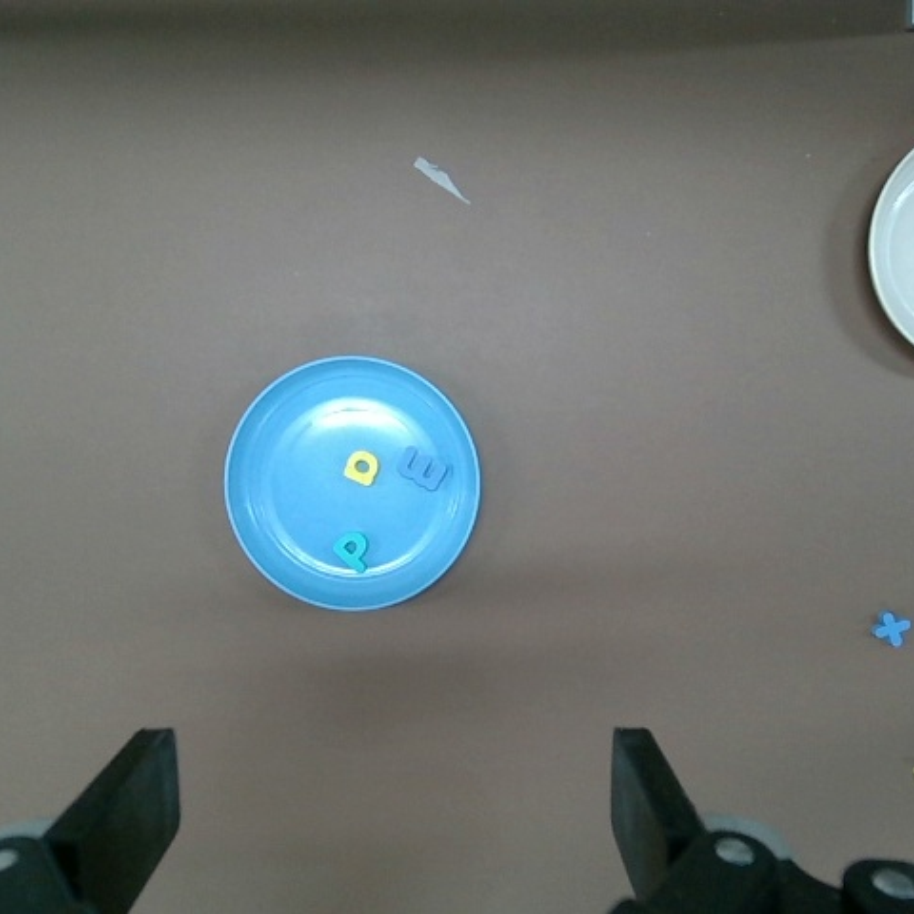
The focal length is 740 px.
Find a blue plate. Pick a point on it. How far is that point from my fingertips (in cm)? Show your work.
Where the fingertips would meet: at (397, 744), depth ≈ 16.4 cm
Blue plate: at (296, 515), depth ≈ 58.6 cm
Ahead = object depth − fingertip depth = 58.6 − 16.4 = 42.2 cm
Right of the fingertips ≈ -10.7 cm
Down from the fingertips ≈ -2.3 cm
Distance = √(ahead² + right² + down²) = √(42.2² + (-10.7)² + (-2.3)²) = 43.6 cm
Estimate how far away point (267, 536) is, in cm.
58.1
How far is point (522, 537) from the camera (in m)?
0.60
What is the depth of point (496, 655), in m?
0.60
